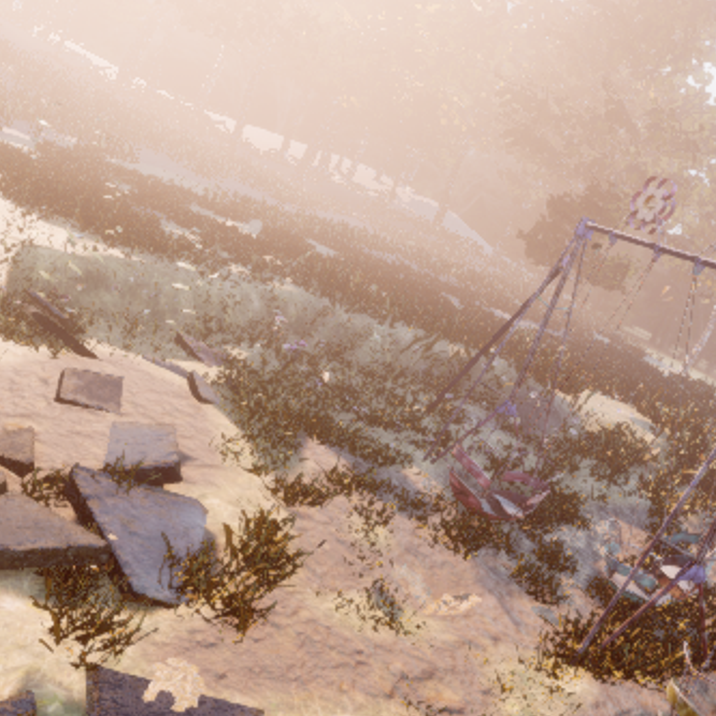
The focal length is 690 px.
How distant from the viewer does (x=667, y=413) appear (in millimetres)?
22885

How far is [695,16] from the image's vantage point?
147 feet

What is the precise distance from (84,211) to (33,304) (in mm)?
5443

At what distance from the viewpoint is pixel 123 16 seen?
2423 inches

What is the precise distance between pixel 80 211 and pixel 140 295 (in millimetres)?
4259

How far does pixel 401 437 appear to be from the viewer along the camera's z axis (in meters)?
16.2

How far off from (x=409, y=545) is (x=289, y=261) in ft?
47.7

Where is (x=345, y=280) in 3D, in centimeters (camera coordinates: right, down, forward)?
(-29, -318, 2736)

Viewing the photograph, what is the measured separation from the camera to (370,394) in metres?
18.5

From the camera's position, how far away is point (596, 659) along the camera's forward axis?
998cm

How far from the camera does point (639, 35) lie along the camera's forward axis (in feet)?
154

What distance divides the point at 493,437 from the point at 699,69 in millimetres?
45428

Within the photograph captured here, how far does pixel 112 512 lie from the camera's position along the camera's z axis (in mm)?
9230

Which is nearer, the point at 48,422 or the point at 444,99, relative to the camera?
the point at 48,422

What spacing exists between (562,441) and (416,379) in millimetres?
4918

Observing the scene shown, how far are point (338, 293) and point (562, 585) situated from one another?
13.4 metres

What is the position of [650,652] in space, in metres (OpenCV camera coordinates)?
(4.51, 4.44, 10.31)

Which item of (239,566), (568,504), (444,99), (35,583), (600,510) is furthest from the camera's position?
(444,99)

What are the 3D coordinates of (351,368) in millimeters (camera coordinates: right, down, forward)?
(-10, 208, 20167)

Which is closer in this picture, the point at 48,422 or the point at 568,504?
the point at 48,422

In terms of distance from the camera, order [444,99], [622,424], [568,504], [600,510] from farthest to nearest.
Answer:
[444,99] > [622,424] > [600,510] > [568,504]

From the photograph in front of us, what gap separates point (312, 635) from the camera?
864cm

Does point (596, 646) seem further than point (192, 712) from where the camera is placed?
Yes
